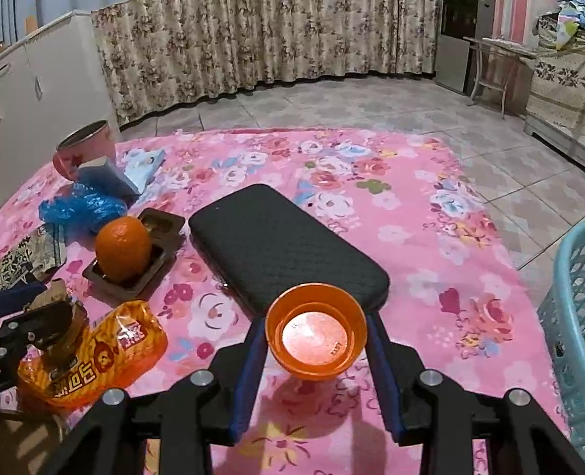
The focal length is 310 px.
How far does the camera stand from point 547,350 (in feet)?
0.444

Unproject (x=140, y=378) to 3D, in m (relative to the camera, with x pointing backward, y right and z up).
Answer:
(-0.153, -0.093, -0.083)

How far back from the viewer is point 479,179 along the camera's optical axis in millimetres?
1123

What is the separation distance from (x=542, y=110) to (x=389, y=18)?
4.843 ft

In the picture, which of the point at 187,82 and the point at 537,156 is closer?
the point at 537,156

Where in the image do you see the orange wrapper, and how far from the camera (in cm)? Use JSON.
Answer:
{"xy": [96, 362], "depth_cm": 15.8}

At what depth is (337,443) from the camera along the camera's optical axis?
0.393ft

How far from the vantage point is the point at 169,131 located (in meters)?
1.730

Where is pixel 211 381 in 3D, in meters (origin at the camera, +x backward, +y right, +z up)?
(-0.072, -0.022, -0.038)

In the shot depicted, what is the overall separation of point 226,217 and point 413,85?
2.588 metres

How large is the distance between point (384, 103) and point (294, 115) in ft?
2.066

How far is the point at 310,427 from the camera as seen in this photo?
0.127 meters

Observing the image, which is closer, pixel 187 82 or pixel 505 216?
pixel 505 216

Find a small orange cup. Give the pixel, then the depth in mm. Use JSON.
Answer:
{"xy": [316, 337], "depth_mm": 113}

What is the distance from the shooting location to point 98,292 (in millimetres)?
204

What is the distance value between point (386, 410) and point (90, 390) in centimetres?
17.7

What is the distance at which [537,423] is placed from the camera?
0.043 m

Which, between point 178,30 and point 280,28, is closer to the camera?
point 178,30

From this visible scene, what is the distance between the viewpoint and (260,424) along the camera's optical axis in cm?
13.1
